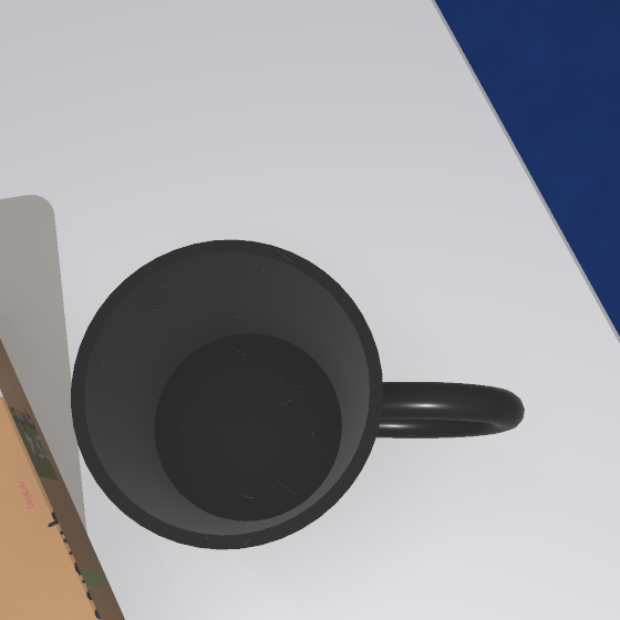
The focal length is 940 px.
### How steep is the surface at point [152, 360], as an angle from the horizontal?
86 degrees.

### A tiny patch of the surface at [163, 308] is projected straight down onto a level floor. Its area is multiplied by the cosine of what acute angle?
87 degrees.

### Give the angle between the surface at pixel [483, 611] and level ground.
0 degrees.

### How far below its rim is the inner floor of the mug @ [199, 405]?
76 millimetres.

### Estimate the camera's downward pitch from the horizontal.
76 degrees.

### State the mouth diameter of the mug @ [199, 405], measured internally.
71 millimetres.

